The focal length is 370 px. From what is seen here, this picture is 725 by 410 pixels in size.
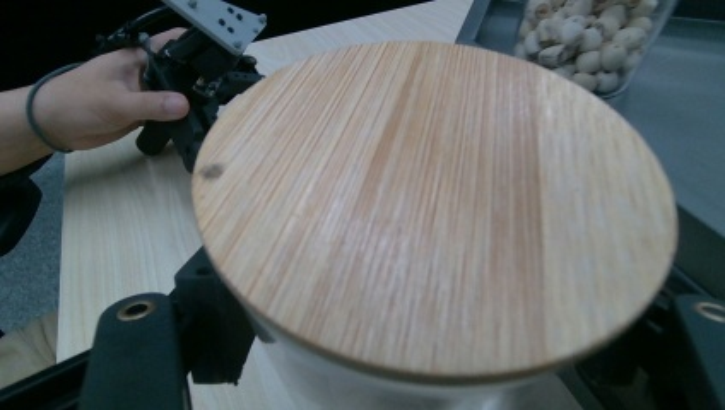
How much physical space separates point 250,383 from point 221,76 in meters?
0.214

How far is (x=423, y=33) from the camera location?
52.4cm

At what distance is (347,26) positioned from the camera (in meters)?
0.539

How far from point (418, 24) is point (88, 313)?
0.524 metres

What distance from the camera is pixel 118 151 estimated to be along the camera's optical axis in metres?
0.345

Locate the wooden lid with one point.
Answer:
(428, 197)

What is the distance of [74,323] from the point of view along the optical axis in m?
0.229

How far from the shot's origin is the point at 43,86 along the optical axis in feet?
0.830

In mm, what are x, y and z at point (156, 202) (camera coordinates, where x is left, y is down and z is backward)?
(167, -2, -302)

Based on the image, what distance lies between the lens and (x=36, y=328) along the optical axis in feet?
0.960

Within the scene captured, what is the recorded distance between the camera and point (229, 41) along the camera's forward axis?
24.7 centimetres

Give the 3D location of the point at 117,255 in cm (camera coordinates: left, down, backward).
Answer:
(17.6, 3.6, -26.5)

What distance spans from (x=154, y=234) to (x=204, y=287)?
235mm

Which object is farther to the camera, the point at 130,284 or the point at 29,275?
the point at 29,275

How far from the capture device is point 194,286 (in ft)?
0.254

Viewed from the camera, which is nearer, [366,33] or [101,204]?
[101,204]

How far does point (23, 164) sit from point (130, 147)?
85mm

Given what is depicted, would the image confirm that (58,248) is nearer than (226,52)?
No
